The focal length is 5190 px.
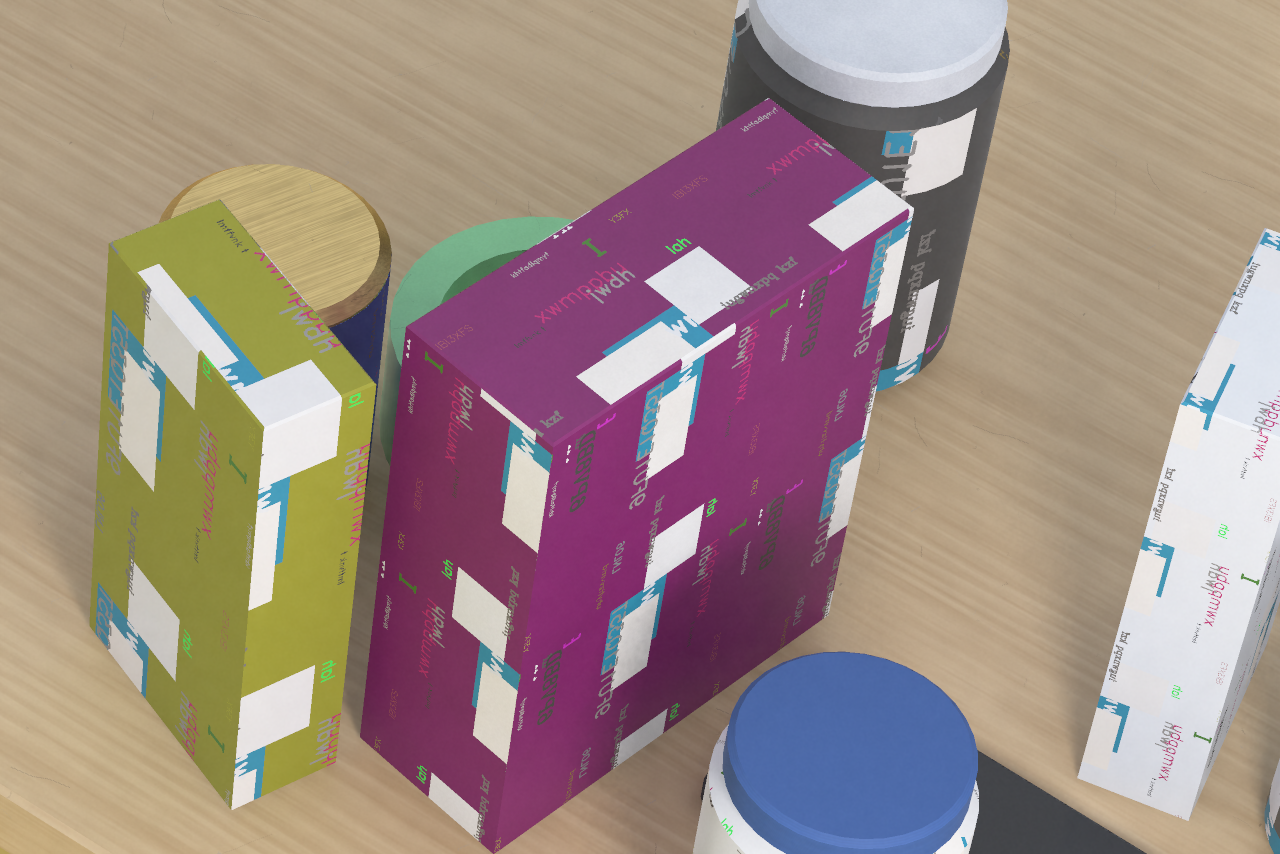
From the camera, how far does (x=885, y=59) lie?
164.2cm

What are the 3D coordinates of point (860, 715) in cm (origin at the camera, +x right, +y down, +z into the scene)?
(6.3, 8.3, 149.4)

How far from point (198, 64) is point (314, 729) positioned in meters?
0.32

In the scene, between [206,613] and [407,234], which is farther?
[407,234]

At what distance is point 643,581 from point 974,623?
6.55 inches

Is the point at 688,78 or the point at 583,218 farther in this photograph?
the point at 688,78

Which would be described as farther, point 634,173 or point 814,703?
point 634,173

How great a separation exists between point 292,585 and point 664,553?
113 mm

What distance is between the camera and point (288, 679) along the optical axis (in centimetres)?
156.9

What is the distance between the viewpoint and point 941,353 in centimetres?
176.8

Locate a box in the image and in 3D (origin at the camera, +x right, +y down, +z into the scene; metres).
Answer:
(227, 500), at (-0.120, 0.021, 1.513)

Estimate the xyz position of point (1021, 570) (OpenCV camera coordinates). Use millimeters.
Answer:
(125, 47, 1704)

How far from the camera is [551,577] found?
1512mm

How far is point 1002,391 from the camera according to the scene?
175.9 centimetres

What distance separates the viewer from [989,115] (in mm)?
1676

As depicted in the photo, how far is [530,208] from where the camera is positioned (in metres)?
1.79

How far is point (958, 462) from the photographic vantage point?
1.73 meters

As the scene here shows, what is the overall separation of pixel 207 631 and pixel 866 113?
10.73 inches
